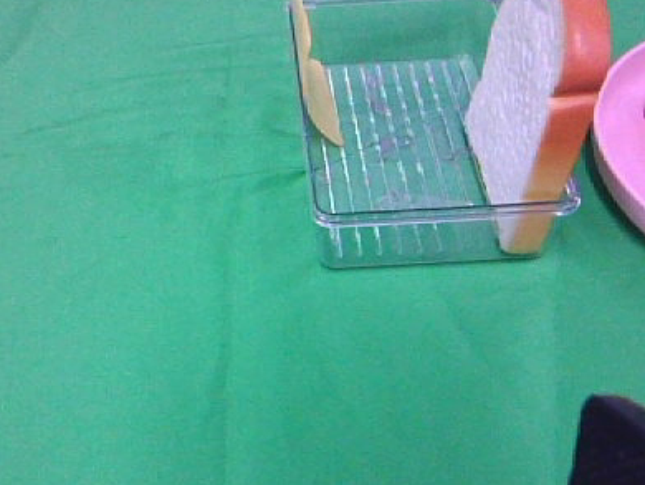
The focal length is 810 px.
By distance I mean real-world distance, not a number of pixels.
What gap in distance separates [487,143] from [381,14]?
0.15 metres

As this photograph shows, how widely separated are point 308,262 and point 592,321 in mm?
149

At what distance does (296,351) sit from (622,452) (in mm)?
309

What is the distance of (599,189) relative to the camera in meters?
0.49

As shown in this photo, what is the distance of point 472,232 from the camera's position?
0.45 m

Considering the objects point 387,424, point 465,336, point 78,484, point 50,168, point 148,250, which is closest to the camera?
point 78,484

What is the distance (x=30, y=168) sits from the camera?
0.49 metres

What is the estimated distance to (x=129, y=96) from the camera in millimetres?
531

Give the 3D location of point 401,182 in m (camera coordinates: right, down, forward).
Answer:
(0.046, -0.035, 0.489)

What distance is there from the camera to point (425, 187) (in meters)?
0.49

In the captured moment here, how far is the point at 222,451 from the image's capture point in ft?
1.24

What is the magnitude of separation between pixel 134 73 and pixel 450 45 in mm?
216

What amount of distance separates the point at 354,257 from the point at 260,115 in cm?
12.9

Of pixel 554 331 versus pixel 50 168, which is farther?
pixel 50 168

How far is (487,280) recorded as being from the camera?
1.468 ft

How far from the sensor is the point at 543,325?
43.0cm

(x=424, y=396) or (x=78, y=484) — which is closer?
(x=78, y=484)

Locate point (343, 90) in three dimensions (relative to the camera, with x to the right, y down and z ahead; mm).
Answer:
(13, -100, 541)

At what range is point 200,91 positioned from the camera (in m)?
0.54

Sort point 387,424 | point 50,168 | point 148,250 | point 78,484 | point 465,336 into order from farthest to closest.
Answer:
point 50,168 > point 148,250 > point 465,336 > point 387,424 > point 78,484

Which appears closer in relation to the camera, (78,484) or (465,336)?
(78,484)

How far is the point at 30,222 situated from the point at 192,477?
186 mm

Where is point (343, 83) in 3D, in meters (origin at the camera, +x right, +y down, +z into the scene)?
(0.013, -0.105, 0.546)
